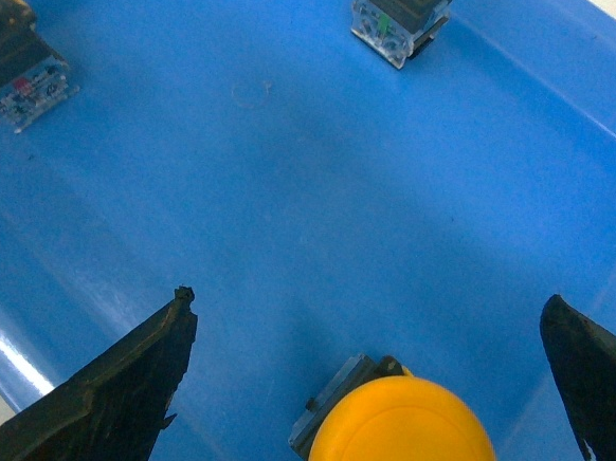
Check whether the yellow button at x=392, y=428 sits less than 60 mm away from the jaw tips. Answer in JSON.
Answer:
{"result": true}
